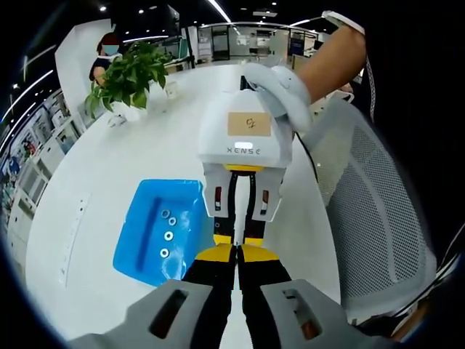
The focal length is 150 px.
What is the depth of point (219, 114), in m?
0.09
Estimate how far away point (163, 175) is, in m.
0.32
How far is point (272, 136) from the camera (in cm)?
8.8
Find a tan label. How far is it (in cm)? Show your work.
Position in the image: (243, 123)
Endpoints: (228, 124), (270, 124)
Size in pixels = 270 - 228 = 42 px
Actual size ~ 2.5 cm
Distance from the camera = focal length * actual size / size in pixels = 150 * 2.5 / 42 = 8.9 cm
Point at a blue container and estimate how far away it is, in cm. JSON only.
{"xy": [138, 257], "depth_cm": 19.2}
